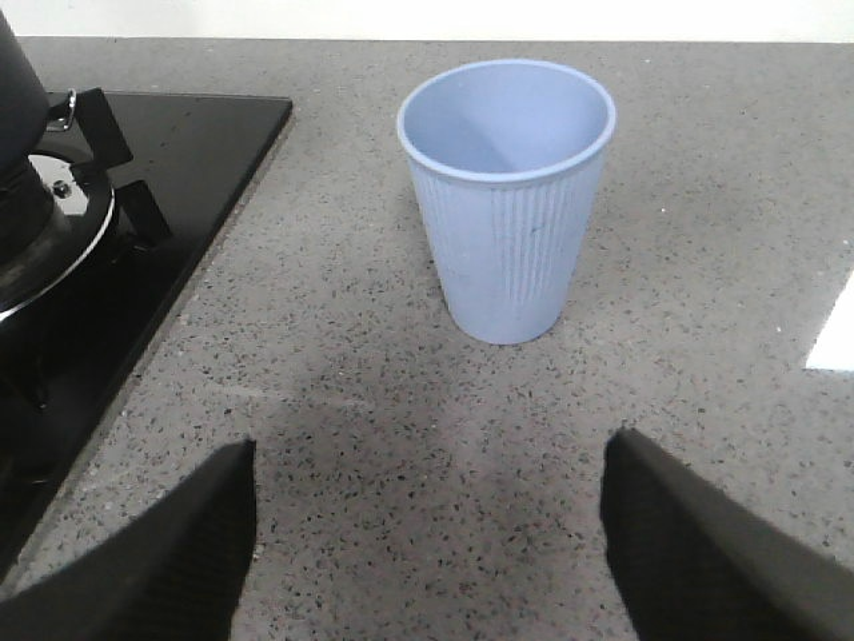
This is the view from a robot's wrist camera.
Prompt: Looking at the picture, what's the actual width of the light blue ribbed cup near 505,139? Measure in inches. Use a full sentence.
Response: Side to side, the width of the light blue ribbed cup near 505,139 is about 2.7 inches.

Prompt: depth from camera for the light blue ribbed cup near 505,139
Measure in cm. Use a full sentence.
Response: The light blue ribbed cup near 505,139 appears at a camera distance of 29.2 centimeters.

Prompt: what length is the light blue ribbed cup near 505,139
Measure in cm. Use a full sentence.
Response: The span of the light blue ribbed cup near 505,139 along its longest direction is 11.3 centimeters.

